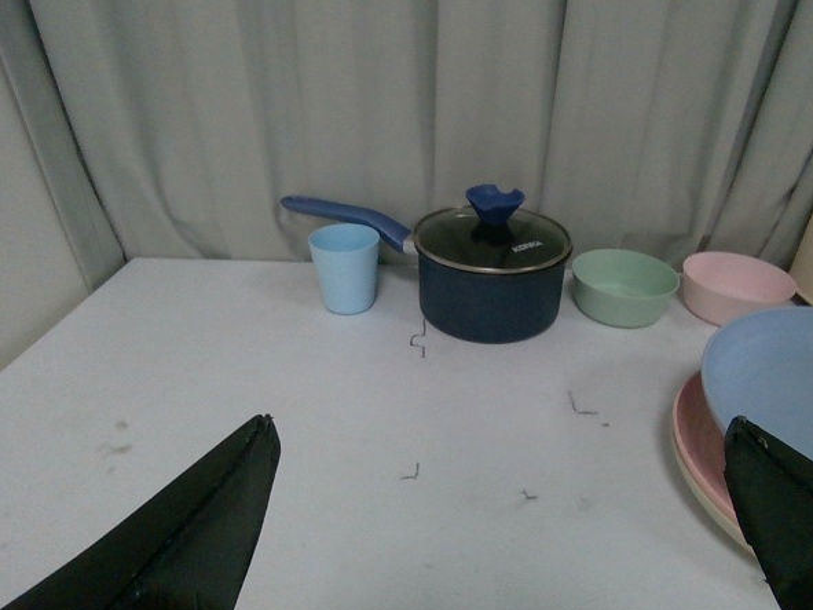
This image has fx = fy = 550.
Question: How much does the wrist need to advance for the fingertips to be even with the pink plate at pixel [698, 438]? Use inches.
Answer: 9.4

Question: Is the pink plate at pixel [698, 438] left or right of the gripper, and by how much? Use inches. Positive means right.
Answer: 7.6

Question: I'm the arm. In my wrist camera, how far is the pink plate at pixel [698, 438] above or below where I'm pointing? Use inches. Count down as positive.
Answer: 9.2

